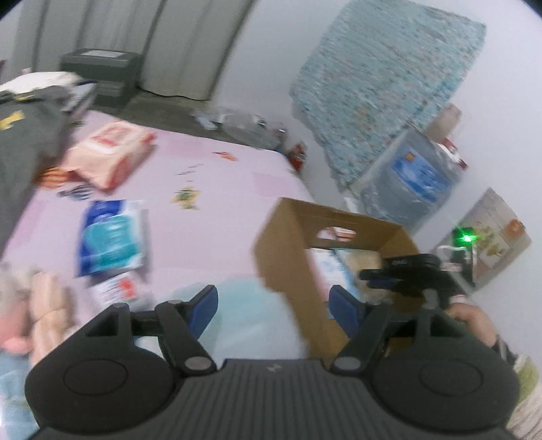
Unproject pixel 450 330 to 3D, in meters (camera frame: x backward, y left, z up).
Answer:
(-0.068, -0.063, -0.036)

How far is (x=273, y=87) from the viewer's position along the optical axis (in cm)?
182.1

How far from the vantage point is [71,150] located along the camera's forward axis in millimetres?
311

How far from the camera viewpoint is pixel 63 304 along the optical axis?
19.5 cm

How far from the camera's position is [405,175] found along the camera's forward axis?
732 mm

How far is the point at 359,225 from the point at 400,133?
84.4 centimetres

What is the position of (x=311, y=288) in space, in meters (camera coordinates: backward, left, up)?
(-0.257, -0.039, -0.060)

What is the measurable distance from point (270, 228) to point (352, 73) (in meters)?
1.386

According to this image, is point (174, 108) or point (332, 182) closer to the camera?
point (332, 182)

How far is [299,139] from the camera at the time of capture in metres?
1.741

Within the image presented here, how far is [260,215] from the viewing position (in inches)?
19.22

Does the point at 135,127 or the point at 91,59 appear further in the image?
the point at 91,59

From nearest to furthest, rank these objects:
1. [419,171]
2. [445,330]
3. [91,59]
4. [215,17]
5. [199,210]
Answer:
[445,330], [199,210], [419,171], [91,59], [215,17]

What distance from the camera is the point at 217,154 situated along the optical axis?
0.577 m

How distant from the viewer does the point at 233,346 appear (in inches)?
7.26

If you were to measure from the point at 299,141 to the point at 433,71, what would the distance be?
1.077m

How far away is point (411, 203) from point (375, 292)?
486 mm
